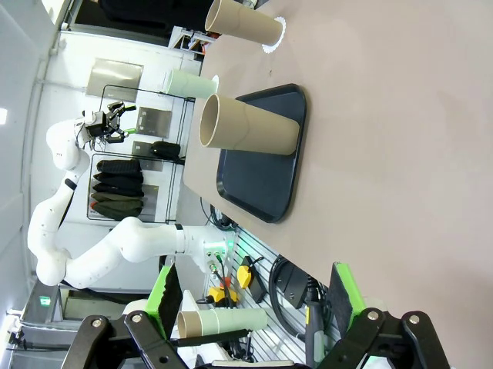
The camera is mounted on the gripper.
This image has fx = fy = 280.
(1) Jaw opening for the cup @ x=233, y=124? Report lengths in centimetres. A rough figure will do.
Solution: roughly 7 centimetres
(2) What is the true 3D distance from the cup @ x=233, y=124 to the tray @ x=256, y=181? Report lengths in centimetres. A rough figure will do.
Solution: roughly 21 centimetres
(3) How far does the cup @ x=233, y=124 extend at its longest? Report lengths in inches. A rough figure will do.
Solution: roughly 7 inches
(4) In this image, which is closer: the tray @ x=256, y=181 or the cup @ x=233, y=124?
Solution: the cup
